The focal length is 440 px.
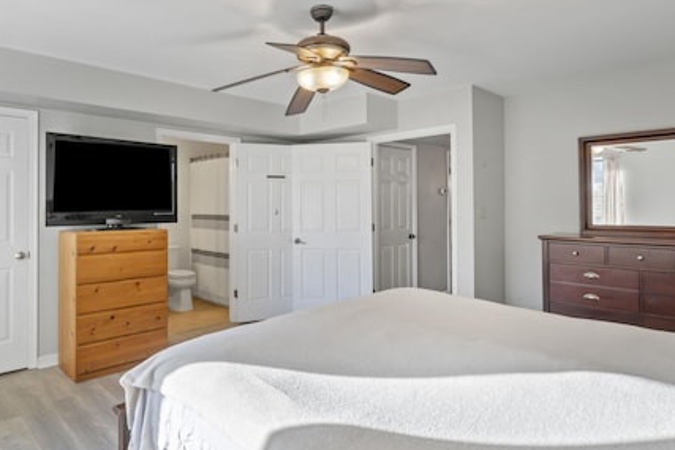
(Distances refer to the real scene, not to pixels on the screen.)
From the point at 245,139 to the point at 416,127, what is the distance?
1.81m

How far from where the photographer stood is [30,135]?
310cm

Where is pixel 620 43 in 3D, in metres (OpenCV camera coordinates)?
(1.86, -1.22, 3.27)

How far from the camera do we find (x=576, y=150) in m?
4.17

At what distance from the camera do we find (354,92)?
4252 mm

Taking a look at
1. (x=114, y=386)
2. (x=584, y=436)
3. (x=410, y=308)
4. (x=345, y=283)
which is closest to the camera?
(x=584, y=436)

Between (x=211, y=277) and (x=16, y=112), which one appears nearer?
(x=16, y=112)

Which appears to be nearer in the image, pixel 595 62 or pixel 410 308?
pixel 410 308

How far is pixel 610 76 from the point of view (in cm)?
395

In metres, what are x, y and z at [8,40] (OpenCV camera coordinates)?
(-2.15, -1.21, 2.57)

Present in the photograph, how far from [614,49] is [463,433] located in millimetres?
3262

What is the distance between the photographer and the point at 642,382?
1.46 metres

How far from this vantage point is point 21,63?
276 cm

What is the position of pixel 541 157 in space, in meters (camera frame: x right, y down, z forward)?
(1.81, -0.63, 4.35)

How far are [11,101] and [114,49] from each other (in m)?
0.94

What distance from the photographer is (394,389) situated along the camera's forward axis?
4.43 ft

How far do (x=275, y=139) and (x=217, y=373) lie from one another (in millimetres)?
4079

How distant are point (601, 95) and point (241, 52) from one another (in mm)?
3010

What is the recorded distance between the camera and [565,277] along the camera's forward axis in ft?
12.5

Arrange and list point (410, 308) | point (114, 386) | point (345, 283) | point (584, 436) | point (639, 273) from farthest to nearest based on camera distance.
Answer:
point (345, 283)
point (639, 273)
point (114, 386)
point (410, 308)
point (584, 436)

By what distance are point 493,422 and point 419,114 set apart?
3.65 meters

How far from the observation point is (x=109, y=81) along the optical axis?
3227 mm

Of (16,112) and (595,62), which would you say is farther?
(595,62)
